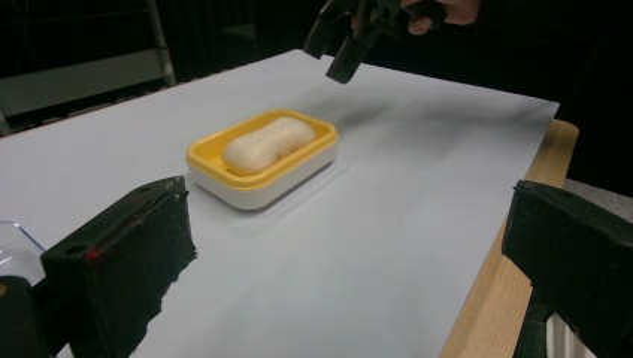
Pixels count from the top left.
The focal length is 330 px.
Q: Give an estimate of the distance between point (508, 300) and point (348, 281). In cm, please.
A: ~10.4 centimeters
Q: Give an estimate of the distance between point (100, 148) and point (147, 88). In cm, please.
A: ~174.9 centimeters
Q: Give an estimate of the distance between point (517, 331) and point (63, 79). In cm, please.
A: ~194.4 centimeters
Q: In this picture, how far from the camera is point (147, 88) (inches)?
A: ~73.8 inches
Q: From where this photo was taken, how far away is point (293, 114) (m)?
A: ~0.354 meters
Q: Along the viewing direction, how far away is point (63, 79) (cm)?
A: ~151.2 centimeters
